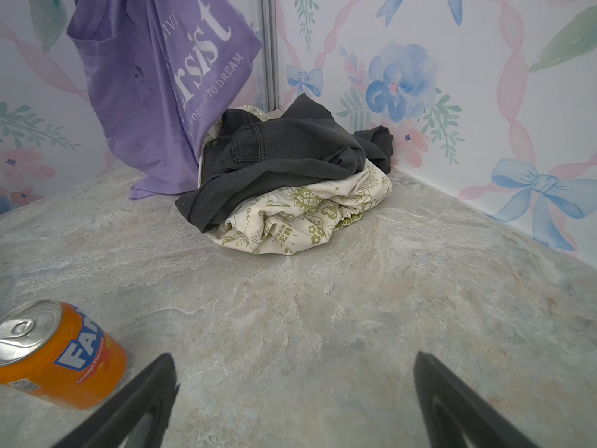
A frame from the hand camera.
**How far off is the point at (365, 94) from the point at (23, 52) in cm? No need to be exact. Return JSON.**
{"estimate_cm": 64}

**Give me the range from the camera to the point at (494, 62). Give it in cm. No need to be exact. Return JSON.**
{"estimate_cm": 39}

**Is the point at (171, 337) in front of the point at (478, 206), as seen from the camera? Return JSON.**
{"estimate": true}

